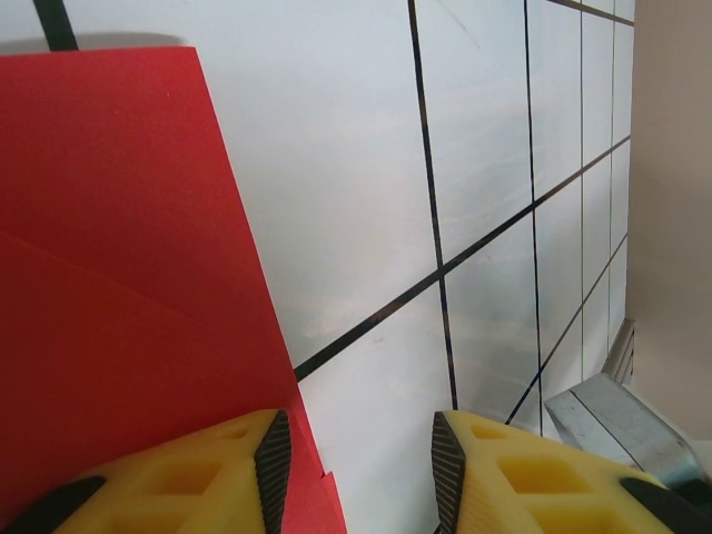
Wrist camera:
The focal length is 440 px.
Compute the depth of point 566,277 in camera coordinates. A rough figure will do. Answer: 29 centimeters
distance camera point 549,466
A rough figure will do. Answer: 7 centimeters
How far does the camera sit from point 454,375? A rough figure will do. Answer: 17 centimeters
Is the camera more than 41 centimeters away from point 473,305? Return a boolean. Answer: false
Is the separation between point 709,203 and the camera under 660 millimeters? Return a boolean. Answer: true
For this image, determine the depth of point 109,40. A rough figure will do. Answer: 7 centimeters
